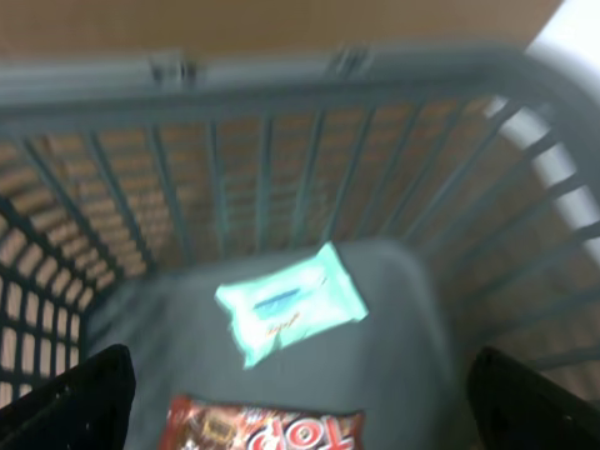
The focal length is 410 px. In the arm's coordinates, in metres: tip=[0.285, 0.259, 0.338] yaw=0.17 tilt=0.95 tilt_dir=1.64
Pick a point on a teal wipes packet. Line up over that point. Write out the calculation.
Teal wipes packet: at (286, 305)
Where the gripper would land: (246, 420)
Offset right in the image ≈ 0.032 m
Offset up in the image ≈ 0.102 m
Image right, in the arm's axes = (cos(yaw), sin(yaw)) = (cos(0.17), sin(0.17)) = (0.986, 0.169)
Image up, in the arm's axes = (-sin(yaw), cos(yaw)) = (-0.169, 0.986)
Move = offset right * image right + offset up * image up = 0.032 * (0.986, 0.169) + 0.102 * (-0.169, 0.986) = (0.014, 0.106) m
Goal = tip + move = (0.285, 0.259) + (0.014, 0.106) = (0.299, 0.365) m
Distance to move = sqrt(0.014^2 + 0.106^2) = 0.107 m
Lined up before moving (within 0.02 m)? 0.107 >= 0.02, so no
